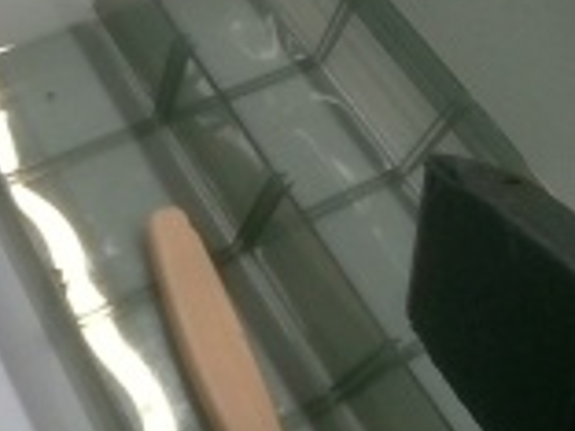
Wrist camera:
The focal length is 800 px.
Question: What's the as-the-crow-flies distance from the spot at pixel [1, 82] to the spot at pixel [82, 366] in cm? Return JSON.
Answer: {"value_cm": 10.7}

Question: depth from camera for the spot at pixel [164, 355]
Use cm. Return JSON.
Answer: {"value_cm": 21.6}

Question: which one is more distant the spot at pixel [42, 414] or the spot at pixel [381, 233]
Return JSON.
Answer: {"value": "spot at pixel [381, 233]"}

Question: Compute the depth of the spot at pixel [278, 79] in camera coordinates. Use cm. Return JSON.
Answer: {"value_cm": 27.0}

